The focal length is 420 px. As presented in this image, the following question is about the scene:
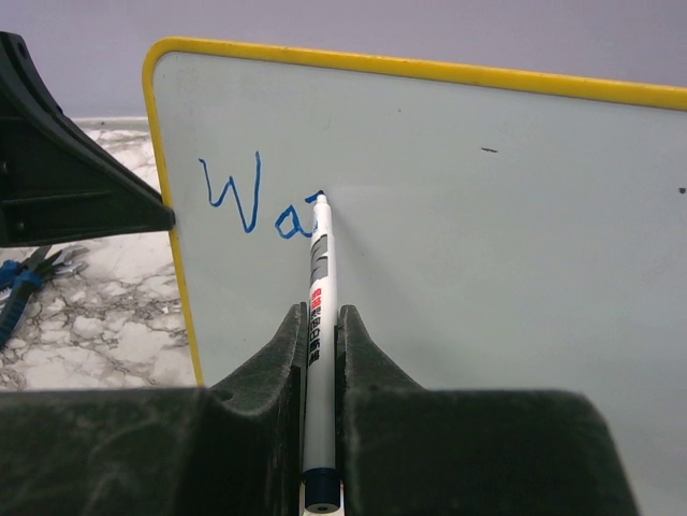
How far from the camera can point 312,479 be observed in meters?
0.09

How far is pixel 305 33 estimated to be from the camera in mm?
532

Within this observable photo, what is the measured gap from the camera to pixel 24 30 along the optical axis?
0.62 meters

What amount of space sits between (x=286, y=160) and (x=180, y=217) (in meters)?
0.09

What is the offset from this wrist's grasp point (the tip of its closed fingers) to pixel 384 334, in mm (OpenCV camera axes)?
(25, 18, 65)

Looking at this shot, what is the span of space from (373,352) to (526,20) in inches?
19.94

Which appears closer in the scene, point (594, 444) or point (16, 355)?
point (594, 444)

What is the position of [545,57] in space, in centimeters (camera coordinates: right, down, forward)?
(23.6, -24.1, 49.3)

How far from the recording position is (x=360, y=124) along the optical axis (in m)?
0.17

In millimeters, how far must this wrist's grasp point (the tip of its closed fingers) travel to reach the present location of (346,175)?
68

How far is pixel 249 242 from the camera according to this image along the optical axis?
23.0 centimetres

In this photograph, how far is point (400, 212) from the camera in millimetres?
181

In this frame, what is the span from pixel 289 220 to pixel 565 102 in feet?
0.42

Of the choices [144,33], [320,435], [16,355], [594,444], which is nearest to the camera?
[594,444]

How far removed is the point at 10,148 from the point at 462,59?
1.578 ft

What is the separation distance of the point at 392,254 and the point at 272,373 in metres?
0.11

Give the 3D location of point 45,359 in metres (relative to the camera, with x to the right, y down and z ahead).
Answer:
(-0.303, 0.099, 0.418)

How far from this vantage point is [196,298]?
0.27 meters

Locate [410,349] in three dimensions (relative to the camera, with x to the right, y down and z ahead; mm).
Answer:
(32, 44, 210)

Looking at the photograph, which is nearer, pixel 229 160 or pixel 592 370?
pixel 592 370

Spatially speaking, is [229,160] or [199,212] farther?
[199,212]

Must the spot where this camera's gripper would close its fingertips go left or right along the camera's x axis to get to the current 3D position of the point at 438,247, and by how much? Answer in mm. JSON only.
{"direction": "right", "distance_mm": 45}

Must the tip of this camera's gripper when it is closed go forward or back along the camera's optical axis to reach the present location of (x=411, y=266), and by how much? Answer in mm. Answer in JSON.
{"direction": "forward", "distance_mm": 40}

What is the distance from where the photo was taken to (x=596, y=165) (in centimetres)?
14.0

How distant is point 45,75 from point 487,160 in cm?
79.8

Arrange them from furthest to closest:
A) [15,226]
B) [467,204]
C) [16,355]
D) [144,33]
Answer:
[144,33], [16,355], [15,226], [467,204]

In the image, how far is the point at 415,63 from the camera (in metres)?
0.15
